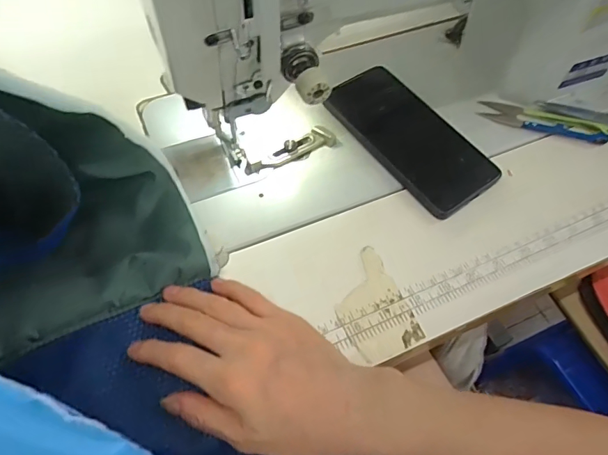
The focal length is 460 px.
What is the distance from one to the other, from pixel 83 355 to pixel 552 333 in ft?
1.788

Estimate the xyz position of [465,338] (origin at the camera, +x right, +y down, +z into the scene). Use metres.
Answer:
(0.182, 0.125, 0.510)

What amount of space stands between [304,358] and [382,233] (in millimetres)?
129

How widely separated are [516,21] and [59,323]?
0.426 m

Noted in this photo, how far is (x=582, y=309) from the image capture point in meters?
0.569

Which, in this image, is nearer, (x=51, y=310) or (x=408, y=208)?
(x=51, y=310)

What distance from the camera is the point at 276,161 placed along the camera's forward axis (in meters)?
0.390

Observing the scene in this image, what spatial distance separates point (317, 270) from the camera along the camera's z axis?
1.149 feet

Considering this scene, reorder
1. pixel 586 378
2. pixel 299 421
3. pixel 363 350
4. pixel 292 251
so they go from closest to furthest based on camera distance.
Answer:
1. pixel 299 421
2. pixel 363 350
3. pixel 292 251
4. pixel 586 378

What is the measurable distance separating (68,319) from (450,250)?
0.930 feet

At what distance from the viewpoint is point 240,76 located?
0.977ft

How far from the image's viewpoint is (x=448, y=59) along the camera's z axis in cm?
46.8

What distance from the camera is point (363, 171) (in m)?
0.396

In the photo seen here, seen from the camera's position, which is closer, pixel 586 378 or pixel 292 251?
pixel 292 251

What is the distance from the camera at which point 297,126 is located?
0.409 m

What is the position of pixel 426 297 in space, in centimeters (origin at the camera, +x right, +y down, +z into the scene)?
(9.2, 5.2, 33.9)

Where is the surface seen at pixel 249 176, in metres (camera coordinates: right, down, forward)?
(-0.046, -0.044, 0.389)

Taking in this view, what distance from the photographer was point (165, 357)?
0.931 feet

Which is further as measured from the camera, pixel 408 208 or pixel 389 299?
pixel 408 208

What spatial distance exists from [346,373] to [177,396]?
0.104 meters

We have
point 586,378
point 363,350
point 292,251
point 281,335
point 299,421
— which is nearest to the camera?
point 299,421

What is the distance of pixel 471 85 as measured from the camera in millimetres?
438

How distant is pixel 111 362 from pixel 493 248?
0.292m
